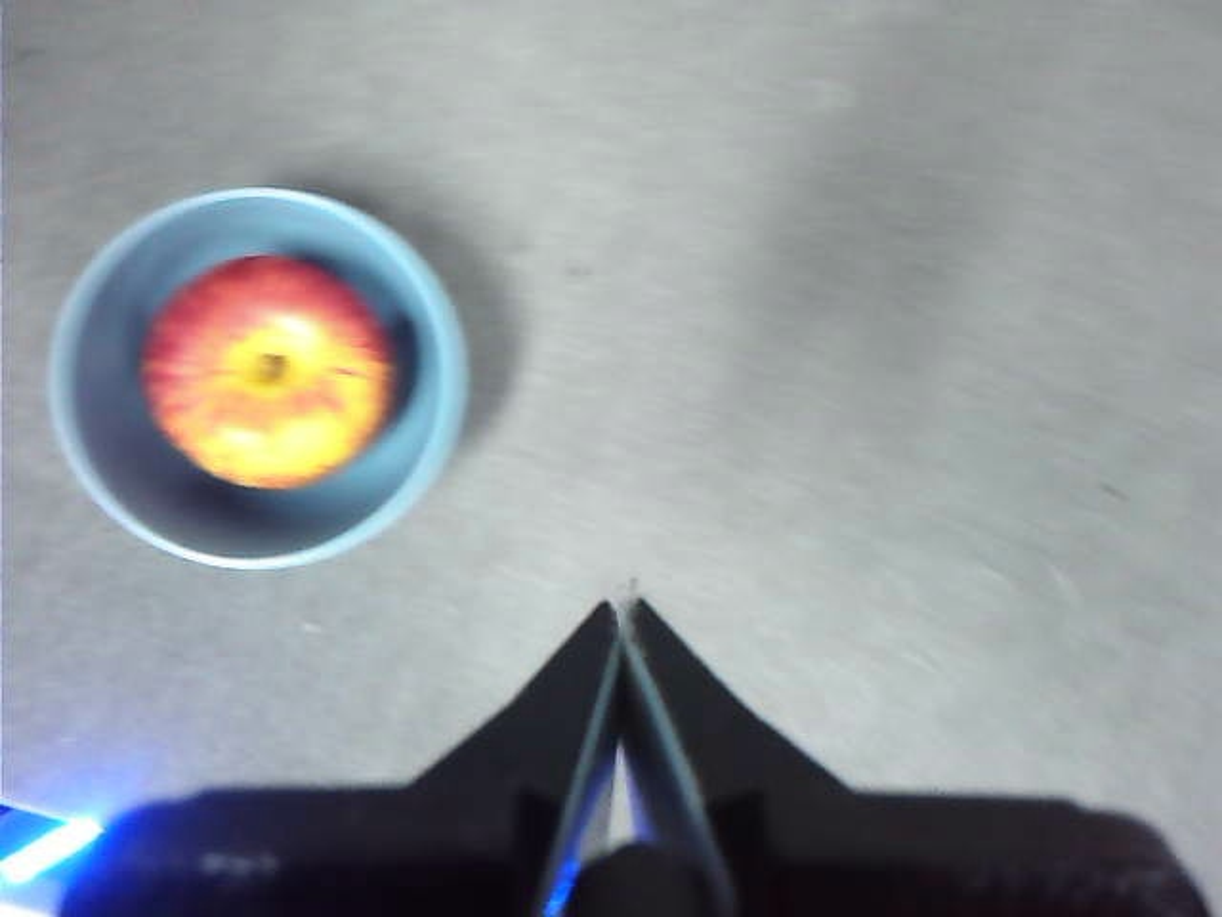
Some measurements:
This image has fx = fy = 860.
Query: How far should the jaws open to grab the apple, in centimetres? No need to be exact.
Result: Around 7 cm
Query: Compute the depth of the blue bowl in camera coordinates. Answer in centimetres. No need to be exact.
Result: Around 29 cm
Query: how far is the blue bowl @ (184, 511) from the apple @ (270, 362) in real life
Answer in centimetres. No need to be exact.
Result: Around 6 cm
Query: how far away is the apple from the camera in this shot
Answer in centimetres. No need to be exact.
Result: Around 27 cm
